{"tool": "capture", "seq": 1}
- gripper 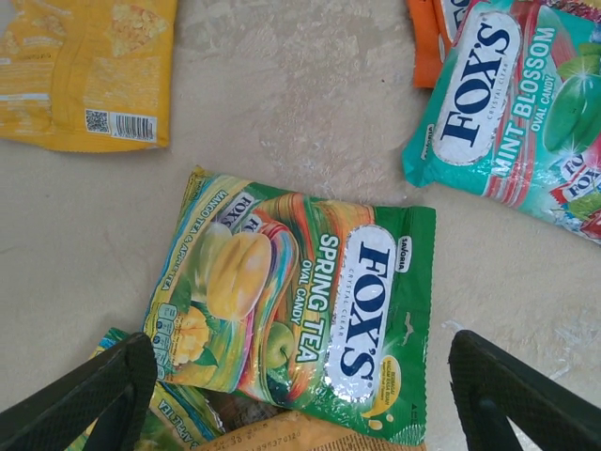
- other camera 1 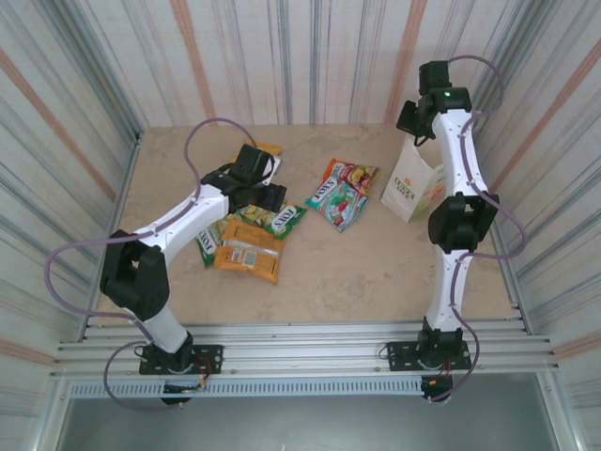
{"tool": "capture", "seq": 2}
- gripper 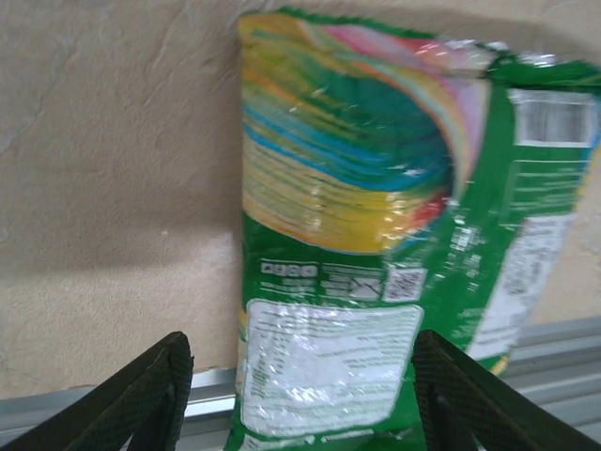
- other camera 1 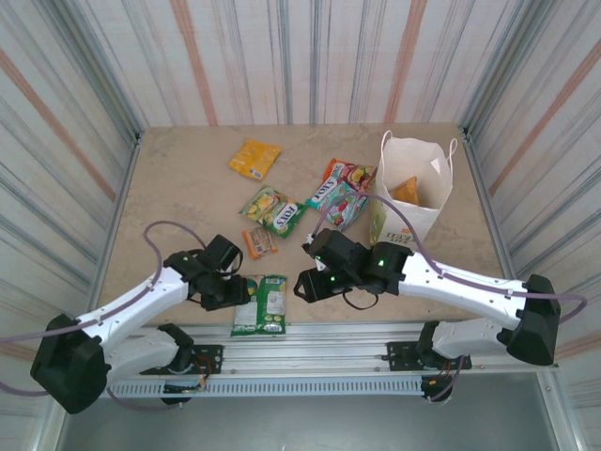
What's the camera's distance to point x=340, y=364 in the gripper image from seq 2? Along the camera's viewing axis, point x=340, y=364 in the gripper image from seq 2 is 125 millimeters out.
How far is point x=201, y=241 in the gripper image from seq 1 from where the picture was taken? Point x=201, y=241 in the gripper image from seq 1 has a depth from the camera of 213 millimeters.
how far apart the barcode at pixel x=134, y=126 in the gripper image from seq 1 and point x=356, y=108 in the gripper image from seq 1 A string stretched from the barcode at pixel x=134, y=126 in the gripper image from seq 1 to point x=356, y=108 in the gripper image from seq 1 would measure 155 millimeters.
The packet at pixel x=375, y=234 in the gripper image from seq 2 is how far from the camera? The range from the camera to the packet at pixel x=375, y=234 in the gripper image from seq 2 is 104 millimeters.
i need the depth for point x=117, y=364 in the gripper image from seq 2 From where the picture was taken, point x=117, y=364 in the gripper image from seq 2 is about 134 millimeters away.
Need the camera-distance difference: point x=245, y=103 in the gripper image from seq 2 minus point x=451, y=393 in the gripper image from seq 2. The extra depth of point x=245, y=103 in the gripper image from seq 2 over point x=451, y=393 in the gripper image from seq 2 is 22 millimeters.
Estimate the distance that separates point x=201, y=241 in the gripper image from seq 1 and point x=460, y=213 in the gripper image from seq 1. The vector from point x=201, y=241 in the gripper image from seq 1 to point x=460, y=213 in the gripper image from seq 1 has a length of 169 millimeters.
